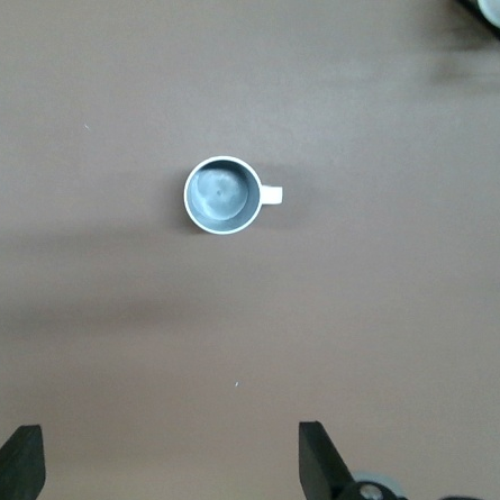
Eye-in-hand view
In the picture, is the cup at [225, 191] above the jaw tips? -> yes
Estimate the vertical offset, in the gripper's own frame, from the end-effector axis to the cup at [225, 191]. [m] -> up 0.114 m
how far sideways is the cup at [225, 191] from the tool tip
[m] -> right 0.044 m
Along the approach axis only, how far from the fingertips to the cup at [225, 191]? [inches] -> around 15.5 in
